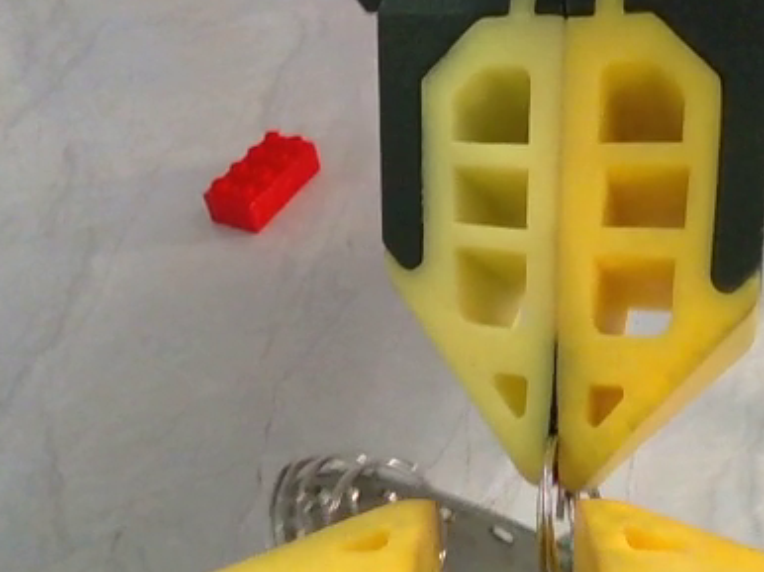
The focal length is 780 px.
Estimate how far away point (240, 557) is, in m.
0.282
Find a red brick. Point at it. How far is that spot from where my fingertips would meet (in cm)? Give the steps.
Where the fingertips would meet: pixel (506, 544), depth ≈ 9.3 cm
Red brick: pixel (262, 181), depth ≈ 41.9 cm
Ahead = object depth − fingertip depth = 41.9 − 9.3 = 32.6 cm
Right of the fingertips ≈ -12.9 cm
Down from the fingertips ≈ -7.2 cm
Distance = √(ahead² + right² + down²) = √(32.6² + (-12.9)² + (-7.2)²) = 35.8 cm
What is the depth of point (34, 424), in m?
0.331
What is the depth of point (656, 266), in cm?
9.7
